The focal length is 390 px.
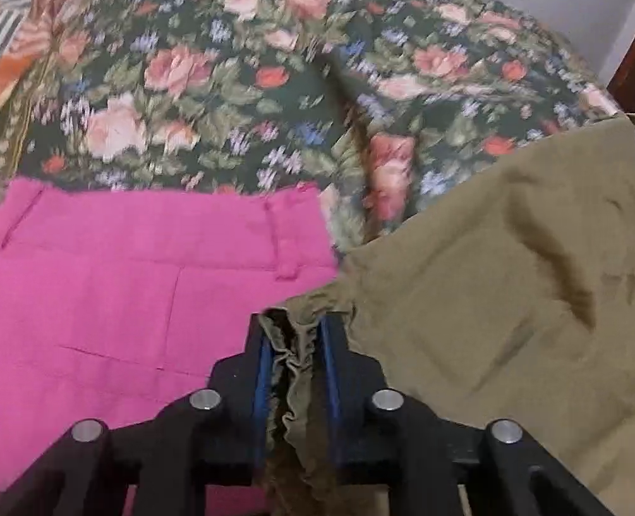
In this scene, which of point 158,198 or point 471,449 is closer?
point 471,449

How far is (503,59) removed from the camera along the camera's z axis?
32.8 cm

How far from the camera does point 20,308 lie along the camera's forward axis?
0.459 ft

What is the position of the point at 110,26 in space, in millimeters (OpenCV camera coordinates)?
(-213, -236, 306)

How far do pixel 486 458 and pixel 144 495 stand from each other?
0.215ft

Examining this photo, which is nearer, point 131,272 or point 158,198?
point 131,272

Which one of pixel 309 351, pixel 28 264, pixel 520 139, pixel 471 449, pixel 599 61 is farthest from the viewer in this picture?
pixel 599 61

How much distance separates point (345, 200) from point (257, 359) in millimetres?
142

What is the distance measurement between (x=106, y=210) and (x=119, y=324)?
71mm

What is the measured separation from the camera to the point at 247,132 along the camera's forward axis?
0.268m

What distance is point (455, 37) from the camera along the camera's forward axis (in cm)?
35.1

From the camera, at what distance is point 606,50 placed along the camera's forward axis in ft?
4.997

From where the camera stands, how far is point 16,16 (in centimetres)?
43.8

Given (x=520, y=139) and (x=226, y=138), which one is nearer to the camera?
(x=520, y=139)

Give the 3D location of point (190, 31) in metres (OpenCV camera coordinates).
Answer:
(-0.116, -0.208, 0.301)

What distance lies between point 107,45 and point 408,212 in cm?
32.2

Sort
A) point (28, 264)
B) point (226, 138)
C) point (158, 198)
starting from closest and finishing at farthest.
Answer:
point (28, 264)
point (158, 198)
point (226, 138)

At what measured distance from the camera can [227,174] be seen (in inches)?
9.38

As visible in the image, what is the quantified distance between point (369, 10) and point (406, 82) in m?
0.128

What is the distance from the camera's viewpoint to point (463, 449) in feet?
0.235

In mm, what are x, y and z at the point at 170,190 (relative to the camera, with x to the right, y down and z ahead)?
(-90, -41, 225)

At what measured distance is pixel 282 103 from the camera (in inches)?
11.12

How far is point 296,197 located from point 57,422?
15.9 cm
